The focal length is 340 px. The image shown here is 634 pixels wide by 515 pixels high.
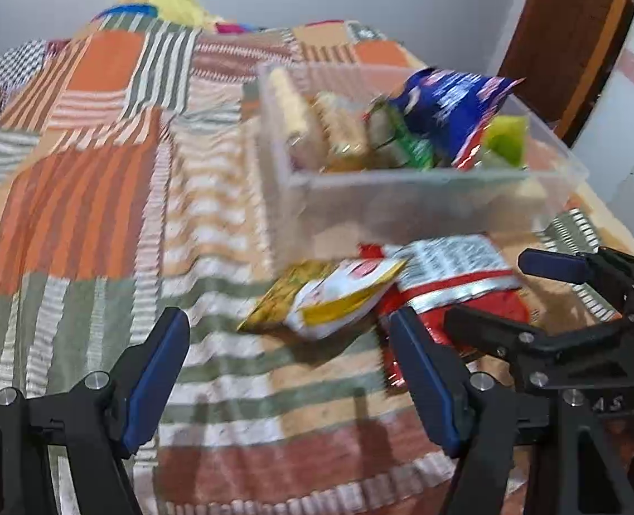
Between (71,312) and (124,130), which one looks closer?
(71,312)

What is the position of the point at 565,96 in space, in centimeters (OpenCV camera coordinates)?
(145.7, -86.4, 142.6)

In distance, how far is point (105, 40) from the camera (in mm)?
445

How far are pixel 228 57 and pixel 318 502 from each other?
0.587 metres

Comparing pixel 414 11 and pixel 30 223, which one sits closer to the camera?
pixel 30 223

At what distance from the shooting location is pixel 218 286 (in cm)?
19.8

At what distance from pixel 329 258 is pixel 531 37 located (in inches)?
89.35

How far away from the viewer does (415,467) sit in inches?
5.50

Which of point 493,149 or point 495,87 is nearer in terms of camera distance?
point 495,87

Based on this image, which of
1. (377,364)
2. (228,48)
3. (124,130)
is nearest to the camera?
(377,364)

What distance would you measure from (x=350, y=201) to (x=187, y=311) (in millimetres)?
121

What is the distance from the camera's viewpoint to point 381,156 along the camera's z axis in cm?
20.6

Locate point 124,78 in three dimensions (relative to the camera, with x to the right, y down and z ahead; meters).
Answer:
(-0.311, -0.285, 0.436)

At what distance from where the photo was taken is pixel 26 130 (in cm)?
32.9

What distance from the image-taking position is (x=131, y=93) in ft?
1.405

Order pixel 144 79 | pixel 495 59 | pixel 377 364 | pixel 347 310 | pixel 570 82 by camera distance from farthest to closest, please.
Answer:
1. pixel 495 59
2. pixel 570 82
3. pixel 144 79
4. pixel 377 364
5. pixel 347 310

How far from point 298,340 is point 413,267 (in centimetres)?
7.6

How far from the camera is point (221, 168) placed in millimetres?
254

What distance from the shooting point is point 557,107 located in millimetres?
1504

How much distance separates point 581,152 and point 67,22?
7.190 ft

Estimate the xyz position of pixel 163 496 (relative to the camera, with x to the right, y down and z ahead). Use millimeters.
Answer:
(-75, 127, 133)

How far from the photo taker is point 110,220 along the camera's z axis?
0.760ft

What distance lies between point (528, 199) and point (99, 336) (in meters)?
0.318
